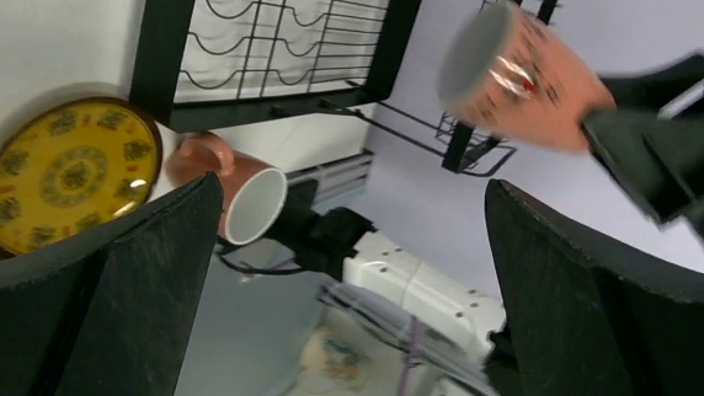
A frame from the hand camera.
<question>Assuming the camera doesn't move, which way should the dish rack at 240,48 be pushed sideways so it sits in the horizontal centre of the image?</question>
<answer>right</answer>
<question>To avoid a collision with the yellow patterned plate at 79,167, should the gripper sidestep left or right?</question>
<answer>right</answer>
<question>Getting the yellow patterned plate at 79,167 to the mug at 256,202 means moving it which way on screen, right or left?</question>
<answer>right</answer>
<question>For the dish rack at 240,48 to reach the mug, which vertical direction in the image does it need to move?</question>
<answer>down</answer>
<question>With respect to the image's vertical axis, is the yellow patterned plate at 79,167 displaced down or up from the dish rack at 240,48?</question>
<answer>down</answer>
